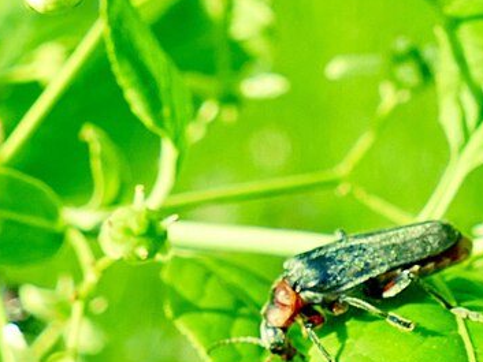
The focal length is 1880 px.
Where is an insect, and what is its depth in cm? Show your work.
Pixel: (357, 283)
Endpoints: (215, 346), (467, 239)
Apparent size = √((467 − 215)² + (346 − 239)²) = 274 px
Real size ≈ 1.6 cm
Depth = focal length × real size ÷ apparent size = 1880 × 1.6 ÷ 274 = 11.0 cm
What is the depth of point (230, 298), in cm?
10.4
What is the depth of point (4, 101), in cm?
12.5
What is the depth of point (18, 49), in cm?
12.8
